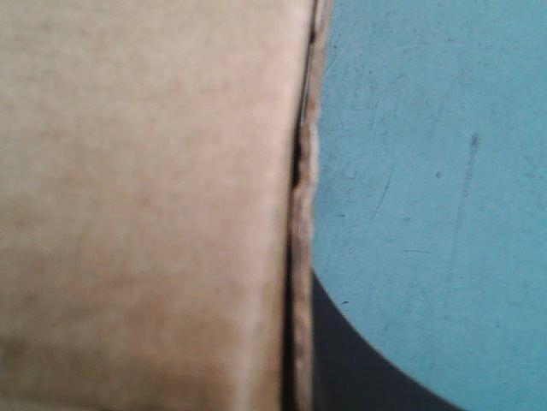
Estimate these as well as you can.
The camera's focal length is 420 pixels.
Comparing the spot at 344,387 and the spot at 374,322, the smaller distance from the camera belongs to the spot at 344,387.
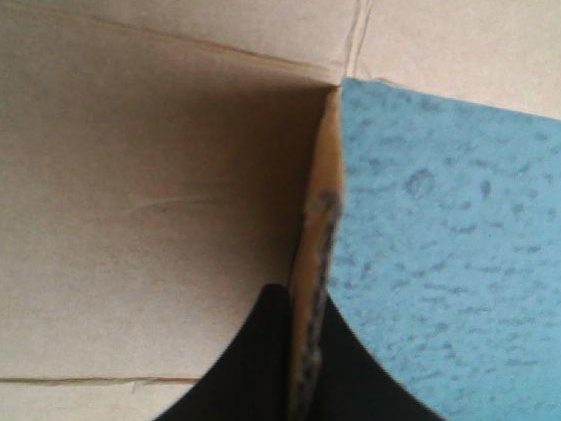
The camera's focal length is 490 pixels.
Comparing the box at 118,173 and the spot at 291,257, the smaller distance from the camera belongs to the box at 118,173.
